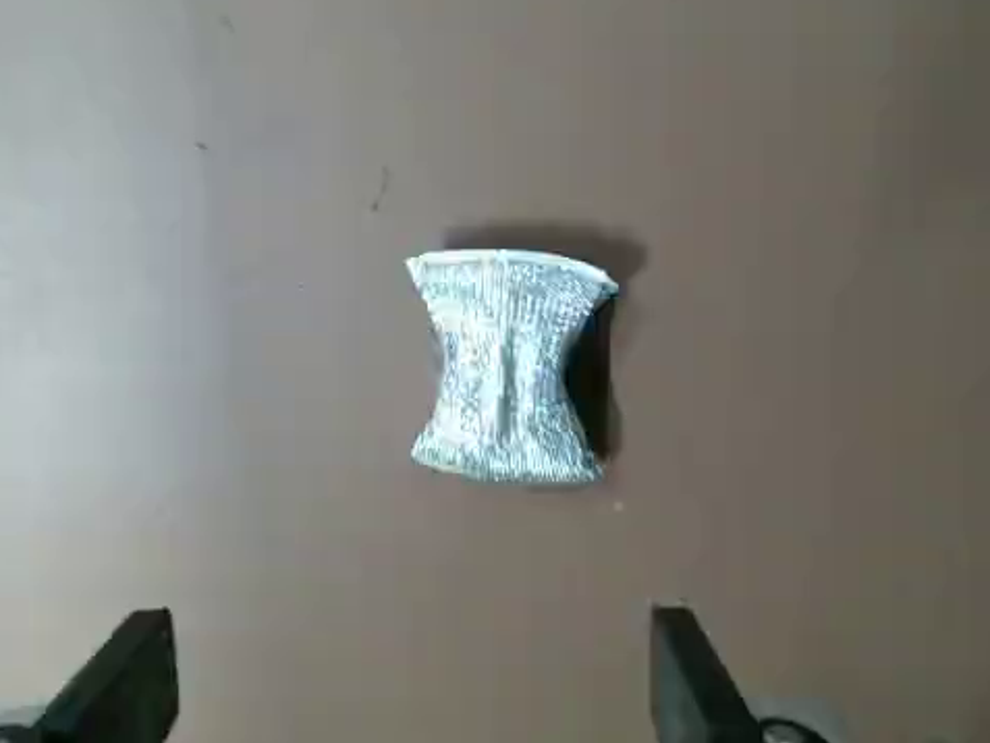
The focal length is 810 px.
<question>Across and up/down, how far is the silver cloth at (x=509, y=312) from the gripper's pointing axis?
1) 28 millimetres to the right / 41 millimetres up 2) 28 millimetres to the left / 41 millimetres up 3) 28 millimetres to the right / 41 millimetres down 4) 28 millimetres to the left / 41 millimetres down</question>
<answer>1)</answer>
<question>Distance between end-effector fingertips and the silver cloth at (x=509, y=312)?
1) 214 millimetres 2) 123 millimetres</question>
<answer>1)</answer>
